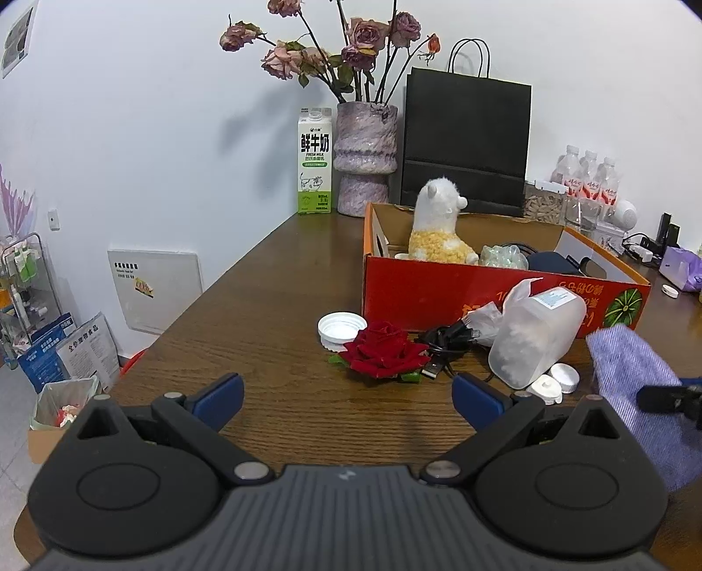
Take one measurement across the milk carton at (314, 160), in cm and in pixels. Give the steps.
True span ≈ 7.0 cm
Edges: (298, 160), (332, 160)
Span in pixels = 332 − 298 = 34 px
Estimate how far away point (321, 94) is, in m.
0.669
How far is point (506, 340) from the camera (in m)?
0.226
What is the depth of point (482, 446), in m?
0.068
